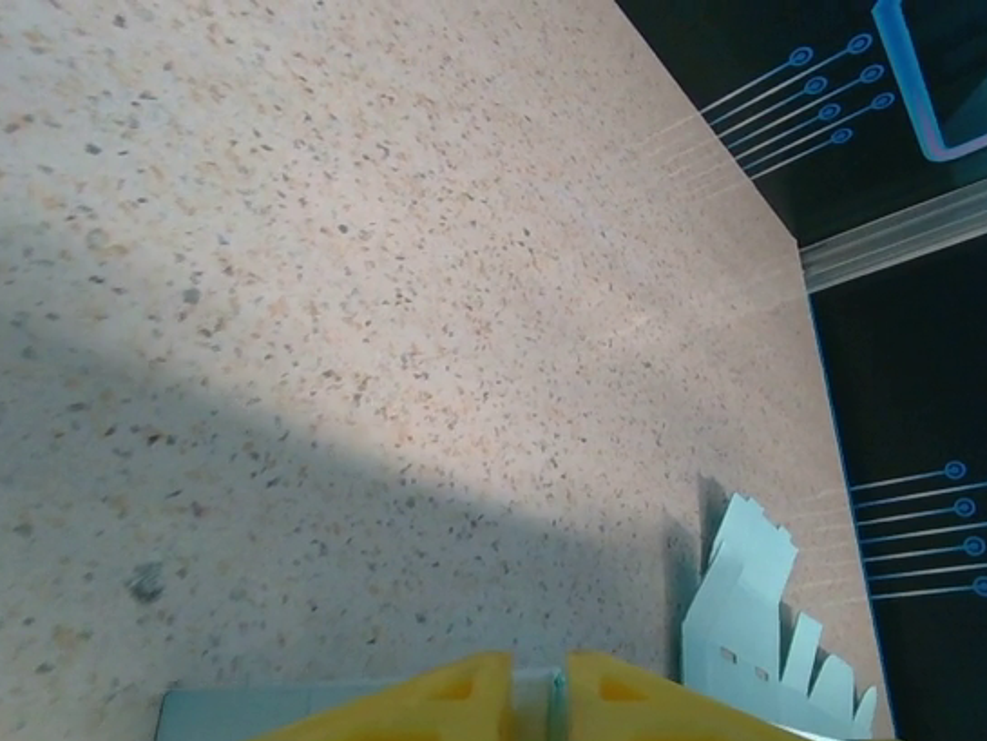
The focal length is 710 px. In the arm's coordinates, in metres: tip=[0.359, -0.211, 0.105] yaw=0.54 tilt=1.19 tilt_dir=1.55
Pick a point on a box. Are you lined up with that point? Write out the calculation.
Box: at (220, 727)
Where the gripper would land if it went straight down: (166, 711)
Error right in the image ≈ 0.011 m
Error up in the image ≈ -0.002 m
Image right, in the arm's axes = (cos(yaw), sin(yaw)) = (cos(0.54), sin(0.54)) = (0.858, 0.514)
Image up, in the arm's axes = (-sin(yaw), cos(yaw)) = (-0.514, 0.858)
Move = error right × image right + error up × image up = 0.011 × (0.858, 0.514) + (-0.002) × (-0.514, 0.858) = (0.010, 0.004) m
Target = tip + move = (0.359, -0.211) + (0.010, 0.004) = (0.369, -0.207) m
Length of the move = √(0.010² + 0.004²) = 0.011 m
Lined up (within 0.02 m)? 0.011 < 0.02, so yes
